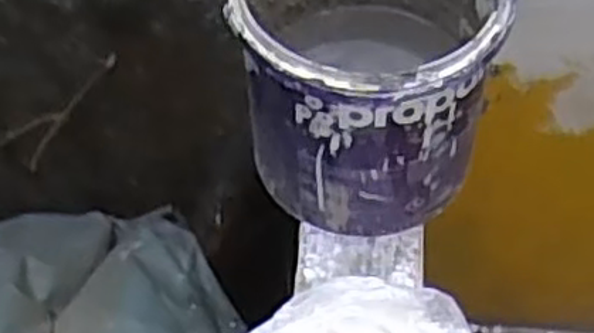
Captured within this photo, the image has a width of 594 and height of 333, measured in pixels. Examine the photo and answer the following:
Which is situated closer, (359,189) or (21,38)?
(359,189)

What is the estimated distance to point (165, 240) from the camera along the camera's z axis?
1084 mm

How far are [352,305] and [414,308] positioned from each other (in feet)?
0.17

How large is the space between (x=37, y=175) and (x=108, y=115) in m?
0.17

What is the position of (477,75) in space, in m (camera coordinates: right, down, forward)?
(0.116, -0.058, 0.595)

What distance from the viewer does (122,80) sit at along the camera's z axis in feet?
3.56

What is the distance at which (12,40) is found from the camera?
101.5cm

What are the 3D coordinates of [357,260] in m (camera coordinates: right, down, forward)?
(0.046, 0.071, 0.706)

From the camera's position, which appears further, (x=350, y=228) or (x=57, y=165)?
(x=57, y=165)

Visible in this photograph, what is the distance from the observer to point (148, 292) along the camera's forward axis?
3.368 feet

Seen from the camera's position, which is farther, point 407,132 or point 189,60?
point 189,60

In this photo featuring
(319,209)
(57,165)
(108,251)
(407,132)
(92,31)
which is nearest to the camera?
(407,132)

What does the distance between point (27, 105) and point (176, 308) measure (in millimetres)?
295

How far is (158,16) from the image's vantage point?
0.99 meters

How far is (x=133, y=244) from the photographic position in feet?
3.65

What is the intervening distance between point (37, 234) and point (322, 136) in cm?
58.1

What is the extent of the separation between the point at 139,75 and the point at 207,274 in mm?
245

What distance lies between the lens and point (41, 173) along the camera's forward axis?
122.7cm

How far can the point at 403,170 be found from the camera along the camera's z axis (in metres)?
0.65

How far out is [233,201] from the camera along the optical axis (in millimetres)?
1096

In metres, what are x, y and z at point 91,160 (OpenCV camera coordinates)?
(-0.260, -0.007, 1.196)

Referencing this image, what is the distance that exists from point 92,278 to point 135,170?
0.604ft

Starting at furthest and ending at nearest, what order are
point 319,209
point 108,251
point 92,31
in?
point 108,251 → point 92,31 → point 319,209
